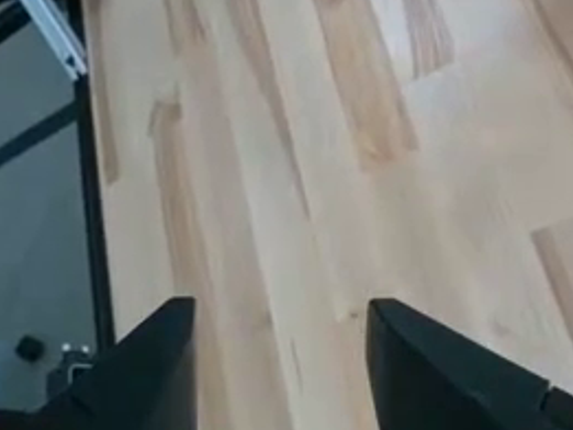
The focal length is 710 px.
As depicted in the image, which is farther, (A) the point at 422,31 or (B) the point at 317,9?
(B) the point at 317,9

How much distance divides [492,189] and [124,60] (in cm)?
36.8

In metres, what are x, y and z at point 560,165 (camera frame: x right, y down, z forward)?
(0.159, -0.029, 0.430)

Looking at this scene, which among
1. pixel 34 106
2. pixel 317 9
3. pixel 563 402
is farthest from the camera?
pixel 34 106

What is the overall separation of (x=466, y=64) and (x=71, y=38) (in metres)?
0.390

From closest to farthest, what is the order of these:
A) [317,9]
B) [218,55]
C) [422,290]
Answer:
1. [422,290]
2. [317,9]
3. [218,55]

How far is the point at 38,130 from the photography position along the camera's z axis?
79.62 inches

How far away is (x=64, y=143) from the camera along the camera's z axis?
6.404 ft

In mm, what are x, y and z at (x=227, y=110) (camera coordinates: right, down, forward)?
(-48, -84, 572)

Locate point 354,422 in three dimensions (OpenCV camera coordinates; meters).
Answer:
(0.041, 0.128, 0.448)

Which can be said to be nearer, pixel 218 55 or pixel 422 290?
pixel 422 290

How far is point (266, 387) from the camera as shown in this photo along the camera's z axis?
0.485 meters

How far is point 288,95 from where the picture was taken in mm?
545

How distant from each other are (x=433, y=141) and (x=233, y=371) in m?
0.207

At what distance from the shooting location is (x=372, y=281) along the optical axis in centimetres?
46.8

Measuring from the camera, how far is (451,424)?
8.1cm

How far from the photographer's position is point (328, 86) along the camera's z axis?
529 millimetres

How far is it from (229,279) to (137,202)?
0.122m

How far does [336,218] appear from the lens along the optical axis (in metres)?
0.494

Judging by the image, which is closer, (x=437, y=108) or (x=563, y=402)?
(x=563, y=402)

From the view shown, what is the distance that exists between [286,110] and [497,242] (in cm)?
18.9

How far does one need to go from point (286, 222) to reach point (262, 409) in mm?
130

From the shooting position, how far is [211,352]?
514 mm
